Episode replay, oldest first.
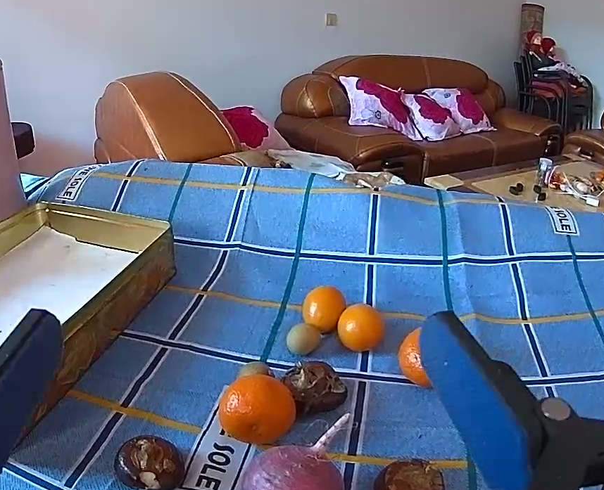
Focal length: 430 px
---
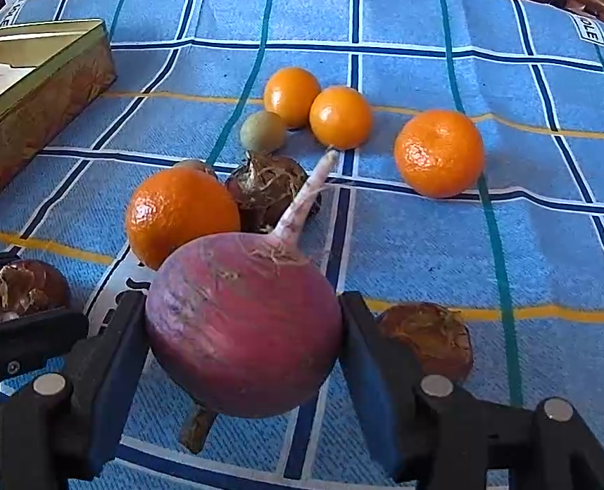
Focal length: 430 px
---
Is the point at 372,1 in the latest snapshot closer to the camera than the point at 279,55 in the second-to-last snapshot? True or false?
True.

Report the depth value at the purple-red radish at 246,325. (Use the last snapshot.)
9 cm.

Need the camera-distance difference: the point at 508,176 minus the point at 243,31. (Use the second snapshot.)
-10 cm.

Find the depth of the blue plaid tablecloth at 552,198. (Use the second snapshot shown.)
23 cm.

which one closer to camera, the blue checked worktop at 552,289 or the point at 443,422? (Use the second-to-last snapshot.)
The point at 443,422.

